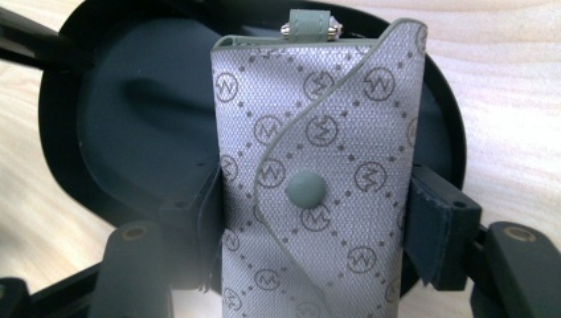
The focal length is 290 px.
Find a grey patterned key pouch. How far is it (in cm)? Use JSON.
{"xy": [318, 179], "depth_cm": 7.7}
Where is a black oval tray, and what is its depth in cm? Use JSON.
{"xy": [119, 119], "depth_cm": 22.7}
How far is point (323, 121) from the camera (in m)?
0.074
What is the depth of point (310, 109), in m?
0.074
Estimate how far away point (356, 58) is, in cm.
7.1
